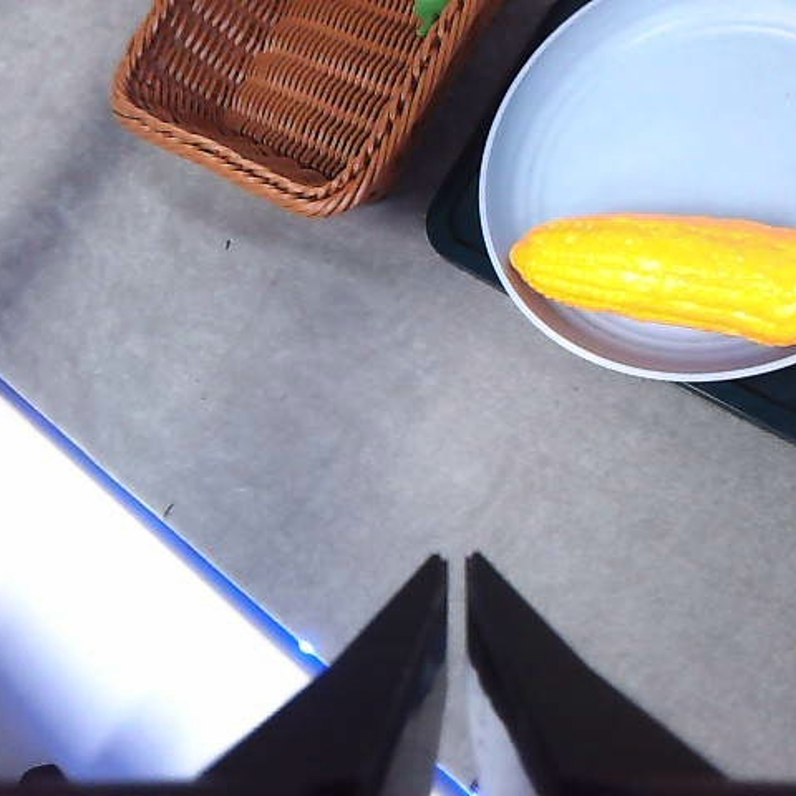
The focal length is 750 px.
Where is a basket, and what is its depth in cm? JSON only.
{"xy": [299, 92], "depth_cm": 43.8}
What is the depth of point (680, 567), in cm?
31.3
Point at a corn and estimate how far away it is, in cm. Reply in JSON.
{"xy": [680, 276], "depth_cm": 29.2}
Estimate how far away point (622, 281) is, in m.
0.304
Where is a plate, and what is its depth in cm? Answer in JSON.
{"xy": [672, 100], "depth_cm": 35.7}
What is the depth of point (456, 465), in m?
0.360
